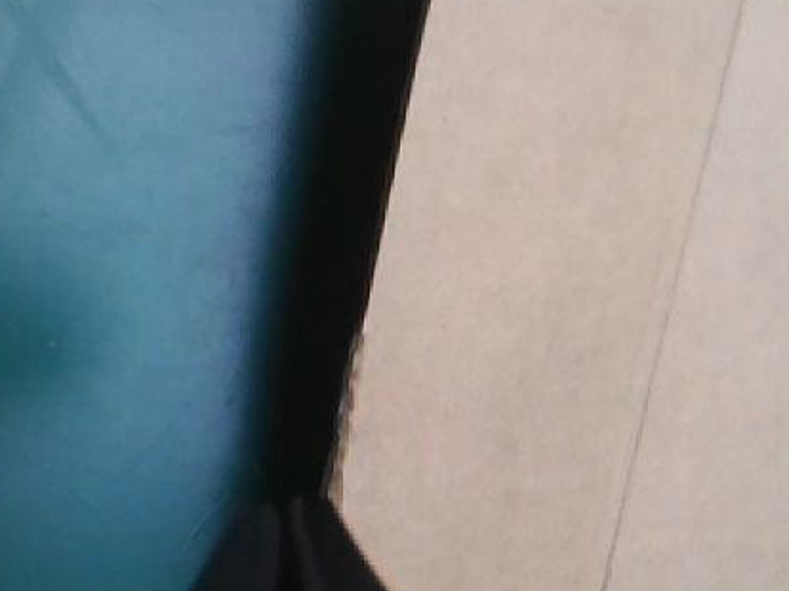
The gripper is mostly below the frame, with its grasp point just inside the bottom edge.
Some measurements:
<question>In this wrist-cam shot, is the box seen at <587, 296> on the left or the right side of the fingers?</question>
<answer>Going by the photo, right.</answer>
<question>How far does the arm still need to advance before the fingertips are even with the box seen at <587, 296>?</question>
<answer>I'd say 4.3 in.</answer>
